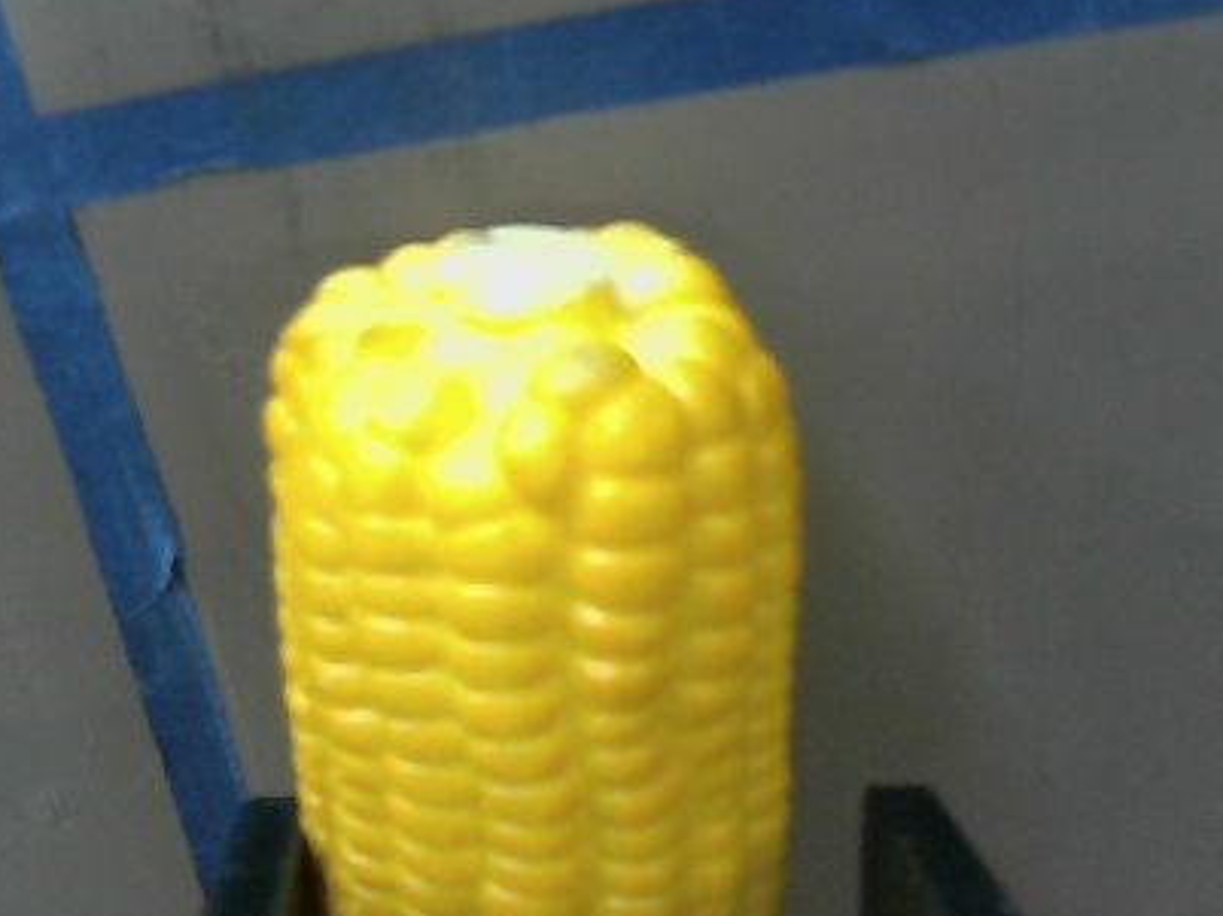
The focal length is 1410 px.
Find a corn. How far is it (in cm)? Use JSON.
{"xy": [533, 430], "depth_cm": 10.9}
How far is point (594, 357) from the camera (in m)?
0.112
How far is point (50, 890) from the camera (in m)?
0.188
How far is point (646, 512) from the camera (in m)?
0.110
